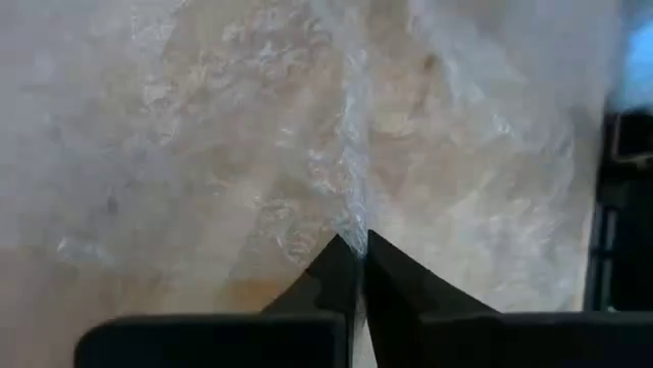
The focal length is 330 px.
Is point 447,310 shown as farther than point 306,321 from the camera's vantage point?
Yes

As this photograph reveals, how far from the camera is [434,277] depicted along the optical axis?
0.233 feet

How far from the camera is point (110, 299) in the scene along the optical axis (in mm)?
107

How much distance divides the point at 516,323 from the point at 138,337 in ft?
0.130

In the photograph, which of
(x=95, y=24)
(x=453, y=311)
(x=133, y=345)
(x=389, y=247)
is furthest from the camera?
(x=95, y=24)

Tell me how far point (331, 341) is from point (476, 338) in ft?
0.060

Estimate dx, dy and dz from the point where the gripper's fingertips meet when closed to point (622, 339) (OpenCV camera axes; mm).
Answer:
(22, -3, -74)

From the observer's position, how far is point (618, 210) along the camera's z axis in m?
0.192

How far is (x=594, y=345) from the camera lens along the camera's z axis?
0.036 metres

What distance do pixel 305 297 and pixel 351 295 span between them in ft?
0.033

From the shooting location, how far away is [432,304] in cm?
6.0

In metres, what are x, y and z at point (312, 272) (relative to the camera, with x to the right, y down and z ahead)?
(-0.004, 0.019, 0.073)

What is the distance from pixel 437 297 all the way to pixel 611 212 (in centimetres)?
19.6

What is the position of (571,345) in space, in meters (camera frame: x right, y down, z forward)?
(0.026, 0.017, 0.036)

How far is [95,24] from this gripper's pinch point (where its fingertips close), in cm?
12.5

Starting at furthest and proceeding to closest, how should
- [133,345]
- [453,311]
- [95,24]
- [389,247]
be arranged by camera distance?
[95,24] → [389,247] → [453,311] → [133,345]

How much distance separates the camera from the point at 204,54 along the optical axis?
5.20 inches

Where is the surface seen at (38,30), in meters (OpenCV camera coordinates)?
(-0.100, -0.055, 0.113)

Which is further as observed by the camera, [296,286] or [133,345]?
[296,286]

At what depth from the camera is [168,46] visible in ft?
0.421

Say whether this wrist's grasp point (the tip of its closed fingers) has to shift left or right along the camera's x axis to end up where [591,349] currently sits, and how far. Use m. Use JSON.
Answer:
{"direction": "right", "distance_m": 0.019}

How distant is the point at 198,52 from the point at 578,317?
0.142 metres

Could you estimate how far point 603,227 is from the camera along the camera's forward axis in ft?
0.628

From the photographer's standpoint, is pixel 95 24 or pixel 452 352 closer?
pixel 452 352

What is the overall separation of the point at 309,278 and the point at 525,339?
4.4 centimetres

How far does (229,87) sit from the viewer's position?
0.134 meters
